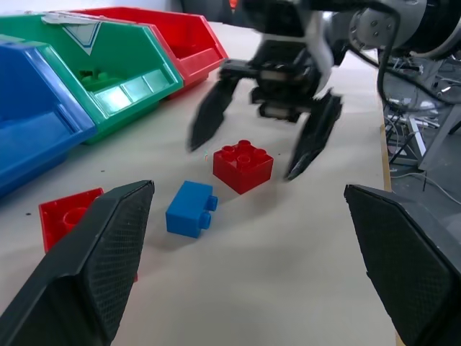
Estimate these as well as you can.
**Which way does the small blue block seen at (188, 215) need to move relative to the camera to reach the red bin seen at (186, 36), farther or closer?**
Farther

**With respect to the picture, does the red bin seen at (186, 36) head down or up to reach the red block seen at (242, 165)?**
Down

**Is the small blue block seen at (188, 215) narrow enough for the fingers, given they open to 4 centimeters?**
Yes

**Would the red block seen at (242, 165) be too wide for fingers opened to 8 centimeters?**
No

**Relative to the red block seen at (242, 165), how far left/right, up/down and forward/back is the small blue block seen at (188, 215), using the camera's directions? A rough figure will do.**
Left by 3 centimeters; down by 3 centimeters; back by 4 centimeters

